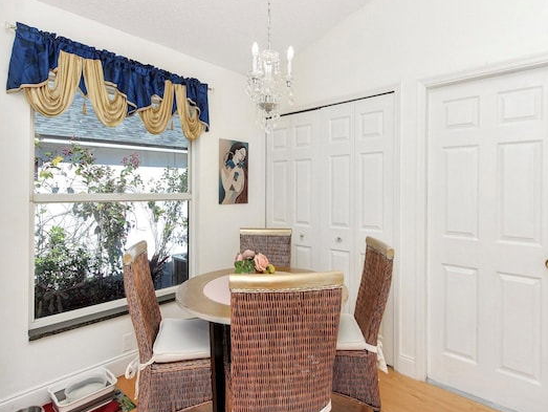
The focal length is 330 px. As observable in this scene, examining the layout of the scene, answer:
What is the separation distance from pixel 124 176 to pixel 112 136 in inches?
11.9

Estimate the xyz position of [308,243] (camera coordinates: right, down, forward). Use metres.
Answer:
(0.33, 0.36, 3.10)

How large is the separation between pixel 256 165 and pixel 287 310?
7.91 ft

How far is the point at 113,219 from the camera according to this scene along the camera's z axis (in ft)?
8.26

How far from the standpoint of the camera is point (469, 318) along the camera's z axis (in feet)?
7.13

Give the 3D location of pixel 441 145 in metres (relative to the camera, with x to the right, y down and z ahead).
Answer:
(1.18, -0.42, 2.29)

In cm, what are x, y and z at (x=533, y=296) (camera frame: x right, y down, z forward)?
(156, 54, 193)

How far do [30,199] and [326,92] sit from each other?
234cm

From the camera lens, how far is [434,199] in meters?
2.32

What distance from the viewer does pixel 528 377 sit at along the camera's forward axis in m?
1.95

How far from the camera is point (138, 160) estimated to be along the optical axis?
104 inches

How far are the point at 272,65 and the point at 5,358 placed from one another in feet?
7.56

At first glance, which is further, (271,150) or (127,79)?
(271,150)

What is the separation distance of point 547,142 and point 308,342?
1821 mm

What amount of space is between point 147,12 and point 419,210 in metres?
2.35

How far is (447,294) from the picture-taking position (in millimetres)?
2268

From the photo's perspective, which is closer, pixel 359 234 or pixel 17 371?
pixel 17 371

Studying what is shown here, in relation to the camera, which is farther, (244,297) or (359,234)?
(359,234)

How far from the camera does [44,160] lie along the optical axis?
218 cm

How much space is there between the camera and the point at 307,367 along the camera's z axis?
1255mm

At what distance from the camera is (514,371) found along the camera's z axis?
2.00 metres

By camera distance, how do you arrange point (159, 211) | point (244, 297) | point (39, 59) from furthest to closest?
point (159, 211) > point (39, 59) > point (244, 297)

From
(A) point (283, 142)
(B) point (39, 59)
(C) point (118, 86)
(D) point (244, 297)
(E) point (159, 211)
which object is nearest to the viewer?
(D) point (244, 297)
